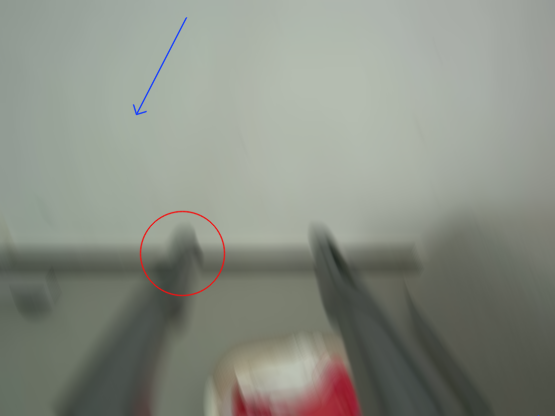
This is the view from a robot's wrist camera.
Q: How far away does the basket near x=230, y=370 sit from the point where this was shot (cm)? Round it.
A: 42 centimetres
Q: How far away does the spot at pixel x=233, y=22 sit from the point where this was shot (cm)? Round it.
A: 54 centimetres
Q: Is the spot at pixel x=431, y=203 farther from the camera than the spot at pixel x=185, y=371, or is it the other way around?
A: The spot at pixel x=431, y=203
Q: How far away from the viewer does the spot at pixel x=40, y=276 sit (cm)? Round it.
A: 67 centimetres
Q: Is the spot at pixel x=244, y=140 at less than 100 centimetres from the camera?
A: Yes
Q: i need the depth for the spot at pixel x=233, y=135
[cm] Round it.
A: 65 centimetres
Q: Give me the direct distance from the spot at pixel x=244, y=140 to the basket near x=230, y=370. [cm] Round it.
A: 47 centimetres
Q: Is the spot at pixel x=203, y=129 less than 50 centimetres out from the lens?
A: No
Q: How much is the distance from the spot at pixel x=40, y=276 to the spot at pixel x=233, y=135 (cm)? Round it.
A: 63 centimetres
